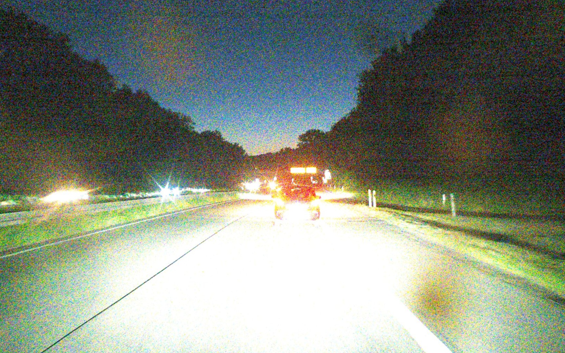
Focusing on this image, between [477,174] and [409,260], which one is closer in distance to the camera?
[409,260]

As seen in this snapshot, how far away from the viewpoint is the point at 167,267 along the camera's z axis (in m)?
10.4

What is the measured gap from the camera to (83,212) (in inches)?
743

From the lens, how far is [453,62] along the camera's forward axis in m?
43.2

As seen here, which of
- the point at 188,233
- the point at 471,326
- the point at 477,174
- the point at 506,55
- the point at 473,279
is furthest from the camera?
the point at 477,174

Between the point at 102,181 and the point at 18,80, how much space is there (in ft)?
90.3

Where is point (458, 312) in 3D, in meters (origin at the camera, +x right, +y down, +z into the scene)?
(2.19, 1.61, 6.98)

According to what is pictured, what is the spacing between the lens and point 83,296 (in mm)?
7593

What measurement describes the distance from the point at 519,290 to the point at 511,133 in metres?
31.8

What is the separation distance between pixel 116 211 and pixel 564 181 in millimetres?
26670

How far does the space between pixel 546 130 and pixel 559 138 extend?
0.93 metres

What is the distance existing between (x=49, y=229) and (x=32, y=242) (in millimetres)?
1601

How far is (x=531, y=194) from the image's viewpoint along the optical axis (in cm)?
3768

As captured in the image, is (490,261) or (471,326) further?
(490,261)

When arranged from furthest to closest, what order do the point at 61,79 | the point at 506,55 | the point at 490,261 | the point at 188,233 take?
the point at 61,79 → the point at 506,55 → the point at 188,233 → the point at 490,261

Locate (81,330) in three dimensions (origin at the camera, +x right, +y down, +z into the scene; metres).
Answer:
(-2.08, 1.52, 5.86)

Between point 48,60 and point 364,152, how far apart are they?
1338 inches

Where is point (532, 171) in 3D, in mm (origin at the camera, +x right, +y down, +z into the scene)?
(16738, -301, 37726)

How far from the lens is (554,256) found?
502 inches

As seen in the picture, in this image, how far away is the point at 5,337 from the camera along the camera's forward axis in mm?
5610

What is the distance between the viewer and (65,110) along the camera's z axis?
5525 centimetres

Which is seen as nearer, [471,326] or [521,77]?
[471,326]

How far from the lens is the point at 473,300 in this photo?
7595 mm
